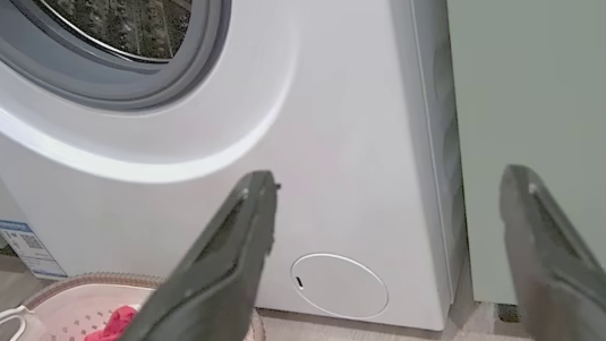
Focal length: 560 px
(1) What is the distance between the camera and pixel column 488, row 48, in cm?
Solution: Pixel column 488, row 48 sits about 39.6cm away.
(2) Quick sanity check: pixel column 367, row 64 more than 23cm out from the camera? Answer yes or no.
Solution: Yes
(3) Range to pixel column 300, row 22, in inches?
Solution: Depth: 17.0in.
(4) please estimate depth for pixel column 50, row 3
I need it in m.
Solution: Estimated at 0.636m.
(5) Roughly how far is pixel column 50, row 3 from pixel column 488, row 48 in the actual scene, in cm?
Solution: Straight line: 48.8cm.
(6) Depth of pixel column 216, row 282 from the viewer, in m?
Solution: Somewhere near 0.091m.
